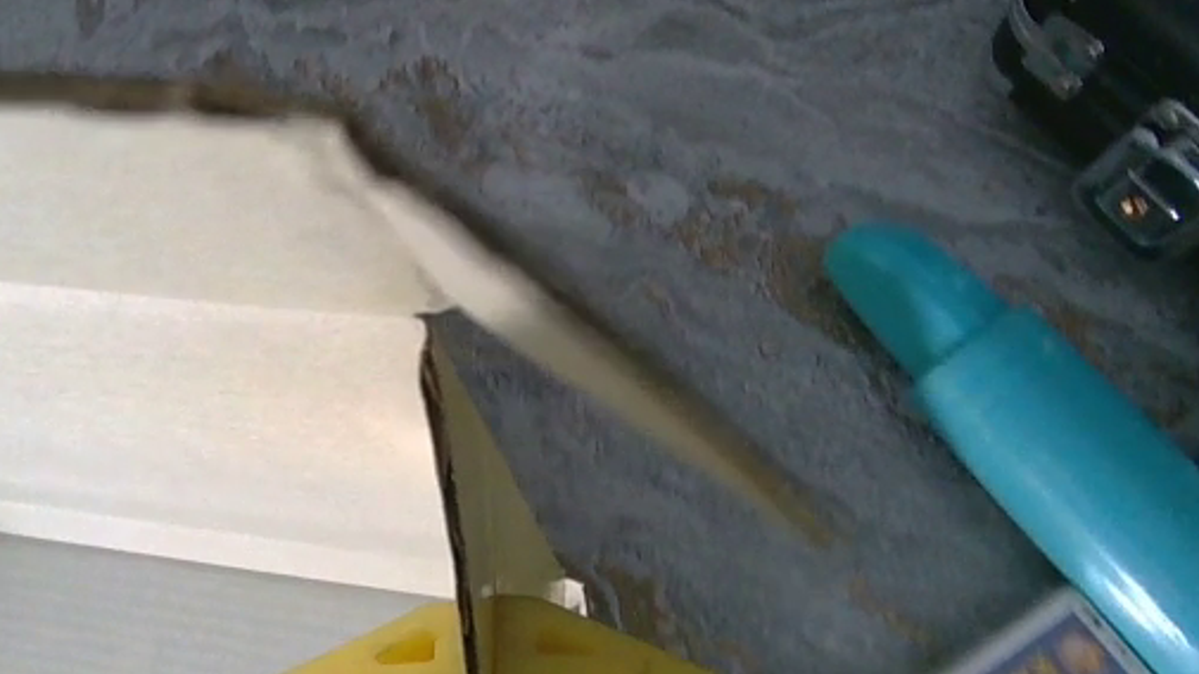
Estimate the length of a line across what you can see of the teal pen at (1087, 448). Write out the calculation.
True span ~ 3.3 cm
Endpoints: (1010, 519), (1135, 405)
Apparent span = sqrt((1135 - 1010)**2 + (519 - 405)**2) = 169 px
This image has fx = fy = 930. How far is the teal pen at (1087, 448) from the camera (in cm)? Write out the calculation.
Distance from the camera = focal length * true span / apparent span = 930 * 3.3 / 169 = 18.2 cm
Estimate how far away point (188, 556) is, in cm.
22.0
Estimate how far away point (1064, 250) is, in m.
0.219
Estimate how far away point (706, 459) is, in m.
0.224
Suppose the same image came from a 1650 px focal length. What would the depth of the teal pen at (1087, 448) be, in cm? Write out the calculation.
Distance from the camera = focal length * true span / apparent span = 1650 * 3.3 / 169 = 32.2 cm
